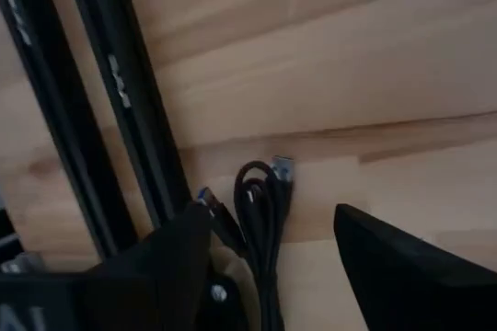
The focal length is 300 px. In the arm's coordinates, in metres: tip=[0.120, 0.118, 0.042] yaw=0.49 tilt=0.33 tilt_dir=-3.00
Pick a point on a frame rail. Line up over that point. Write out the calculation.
Frame rail: pixel (130, 129)
Where the gripper would land: (301, 184)
Gap right in the picture ~ -0.091 m
Gap up in the picture ~ 0.028 m
Picture right, in the arm's axes = (cos(yaw), sin(yaw)) = (cos(0.49), sin(0.49)) = (0.882, 0.471)
Picture up, in the arm's axes = (-sin(yaw), cos(yaw)) = (-0.471, 0.882)
Move = gap right * picture right + gap up * picture up = -0.091 * (0.882, 0.471) + 0.028 * (-0.471, 0.882) = (-0.093, -0.018) m
New position = tip + move = (0.120, 0.118) + (-0.093, -0.018) = (0.027, 0.100) m
Distance to move = sqrt((-0.093)**2 + (-0.018)**2) = 0.095 m
Lined up before moving (within 0.02 m)? 0.095 >= 0.02, so no
